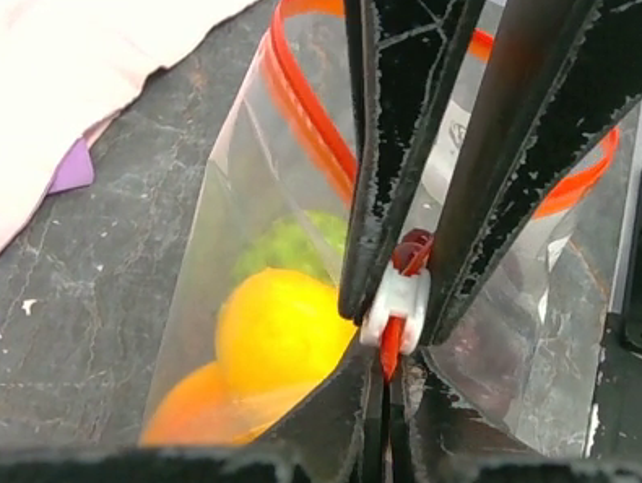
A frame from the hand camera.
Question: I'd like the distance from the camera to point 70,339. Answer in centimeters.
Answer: Roughly 39.4 centimetres

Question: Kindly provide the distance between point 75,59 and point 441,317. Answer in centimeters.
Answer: Roughly 48.4 centimetres

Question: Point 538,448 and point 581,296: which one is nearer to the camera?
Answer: Point 538,448

